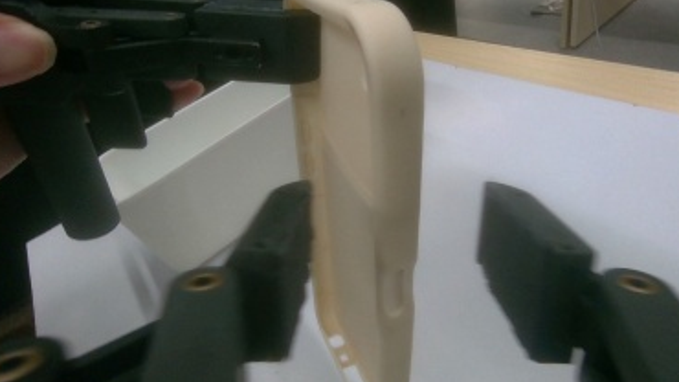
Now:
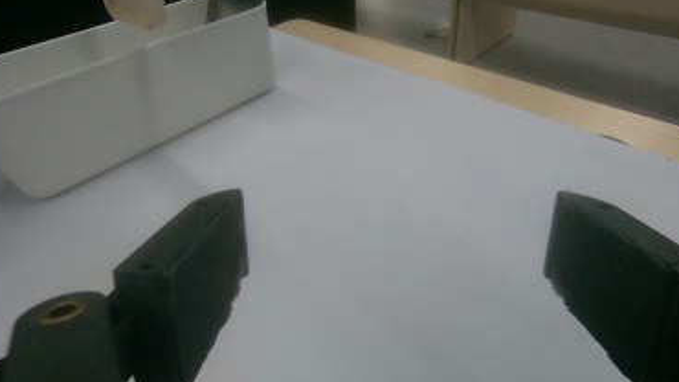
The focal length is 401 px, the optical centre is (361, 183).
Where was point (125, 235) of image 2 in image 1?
hidden
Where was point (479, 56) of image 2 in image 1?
[602, 26]
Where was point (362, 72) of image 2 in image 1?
[496, 92]
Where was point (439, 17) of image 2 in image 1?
out of view
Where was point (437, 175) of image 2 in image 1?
[631, 235]
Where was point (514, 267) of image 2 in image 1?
out of view
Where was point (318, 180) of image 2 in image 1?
[471, 246]
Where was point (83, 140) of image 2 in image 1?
[218, 212]
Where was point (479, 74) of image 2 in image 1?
[648, 75]
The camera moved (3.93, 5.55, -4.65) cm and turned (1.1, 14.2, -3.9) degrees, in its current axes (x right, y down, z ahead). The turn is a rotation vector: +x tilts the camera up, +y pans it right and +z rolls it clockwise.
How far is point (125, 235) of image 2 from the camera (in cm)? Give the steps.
Match in image 1: hidden, so can't triangulate
Estimated depth ≈ 30.4 cm
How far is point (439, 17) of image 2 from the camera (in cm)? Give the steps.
Match in image 1: out of view, so can't triangulate
Estimated depth ≈ 249.7 cm
